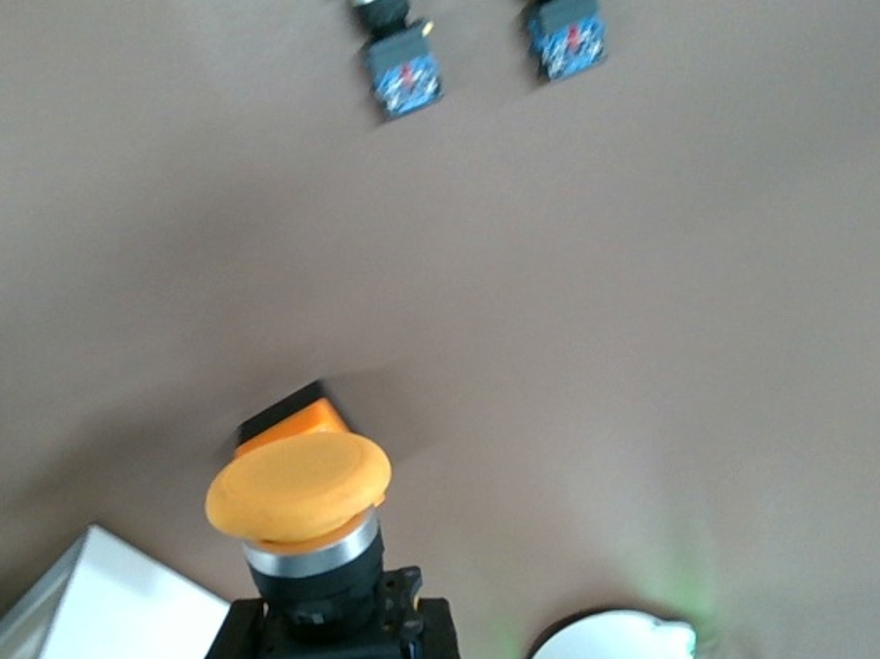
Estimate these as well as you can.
- how far away is the yellow button seen at <294, 489> from the camera in this shot
Reply in plain English.
- The yellow button seen at <294, 489> sits about 0.135 meters away.
- I need the width of the yellow button seen at <294, 489>. Reply in plain English.
- My estimate is 0.040 meters.
